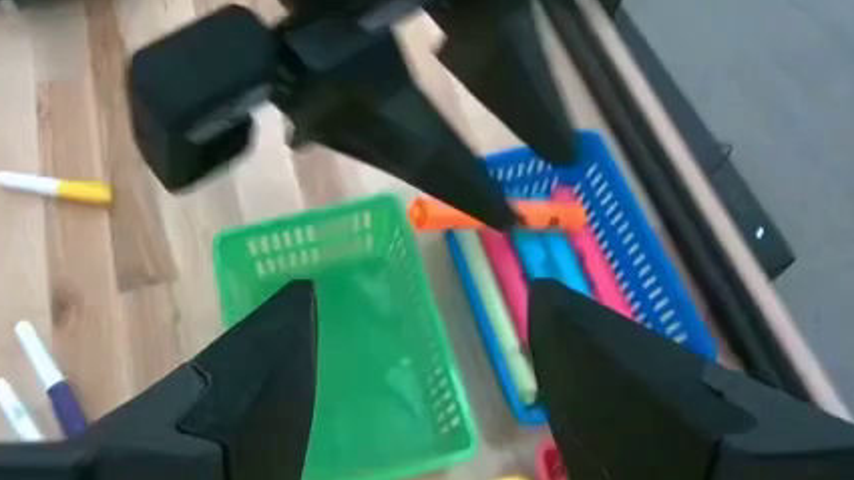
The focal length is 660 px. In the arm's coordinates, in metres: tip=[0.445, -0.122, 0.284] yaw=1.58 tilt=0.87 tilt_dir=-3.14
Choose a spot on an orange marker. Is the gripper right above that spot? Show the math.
Orange marker: pixel (543, 215)
Going straight down, the gripper lands at: (373, 473)
Offset right in the image ≈ 0.101 m
Offset up in the image ≈ 0.138 m
Image right, in the arm's axes = (cos(yaw), sin(yaw)) = (cos(1.58), sin(1.58)) = (-0.009, 1.000)
Image up, in the arm's axes = (-sin(yaw), cos(yaw)) = (-1.000, -0.009)
Move = offset right × image right + offset up × image up = 0.101 × (-0.009, 1.000) + 0.138 × (-1.000, -0.009) = (-0.139, 0.100) m
Target = tip + move = (0.445, -0.122) + (-0.139, 0.100) = (0.306, -0.022) m
Length of the move = √((-0.139)² + 0.100²) = 0.171 m
Lined up (within 0.02 m)? 0.171 ≥ 0.02, so no
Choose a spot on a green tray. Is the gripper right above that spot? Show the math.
Green tray: pixel (394, 432)
Going straight down, the gripper lands at: (373, 473)
Offset right in the image ≈ 0.012 m
Offset up in the image ≈ 0.022 m
Image right, in the arm's axes = (cos(yaw), sin(yaw)) = (cos(1.58), sin(1.58)) = (-0.009, 1.000)
Image up, in the arm's axes = (-sin(yaw), cos(yaw)) = (-1.000, -0.009)
Move = offset right × image right + offset up × image up = 0.012 × (-0.009, 1.000) + 0.022 × (-1.000, -0.009) = (-0.022, 0.012) m
Target = tip + move = (0.445, -0.122) + (-0.022, 0.012) = (0.423, -0.110) m
Length of the move = √((-0.022)² + 0.012²) = 0.025 m
Lined up (within 0.02 m)? 0.025 ≥ 0.02, so no
